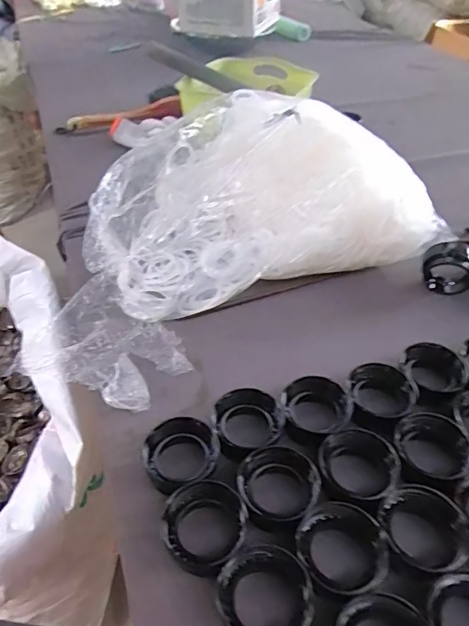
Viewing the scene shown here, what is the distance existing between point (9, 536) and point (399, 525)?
41.2 centimetres

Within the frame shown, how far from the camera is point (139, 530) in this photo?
0.406 metres

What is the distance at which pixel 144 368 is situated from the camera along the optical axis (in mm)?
533

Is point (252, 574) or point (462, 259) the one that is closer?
point (252, 574)

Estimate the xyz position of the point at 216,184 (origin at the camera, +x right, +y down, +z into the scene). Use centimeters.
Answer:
(-2.1, -14.4, 54.4)

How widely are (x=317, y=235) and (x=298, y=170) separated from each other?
0.100 metres

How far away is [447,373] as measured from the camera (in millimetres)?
503

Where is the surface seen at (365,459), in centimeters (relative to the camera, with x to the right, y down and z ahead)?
(12.2, 13.7, 45.5)

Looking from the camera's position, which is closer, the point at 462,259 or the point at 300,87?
the point at 462,259

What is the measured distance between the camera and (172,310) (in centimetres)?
58.8

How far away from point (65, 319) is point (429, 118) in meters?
0.929

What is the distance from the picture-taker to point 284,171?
59.8 centimetres

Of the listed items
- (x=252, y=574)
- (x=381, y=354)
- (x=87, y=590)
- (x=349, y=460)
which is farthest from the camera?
(x=87, y=590)

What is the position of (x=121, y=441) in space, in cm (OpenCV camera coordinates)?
(-10.8, 12.3, 46.9)

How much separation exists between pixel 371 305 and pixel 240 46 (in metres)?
1.134

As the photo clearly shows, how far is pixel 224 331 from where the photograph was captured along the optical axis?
58.0 centimetres

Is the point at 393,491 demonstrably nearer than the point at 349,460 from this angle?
Yes

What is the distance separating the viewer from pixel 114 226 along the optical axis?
59.4 centimetres

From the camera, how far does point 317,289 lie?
2.079 ft

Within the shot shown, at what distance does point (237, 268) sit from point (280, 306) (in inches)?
2.87

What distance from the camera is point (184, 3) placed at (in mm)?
1148

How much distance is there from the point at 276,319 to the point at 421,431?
218 millimetres

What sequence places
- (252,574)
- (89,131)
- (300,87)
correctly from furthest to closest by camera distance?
(89,131)
(300,87)
(252,574)
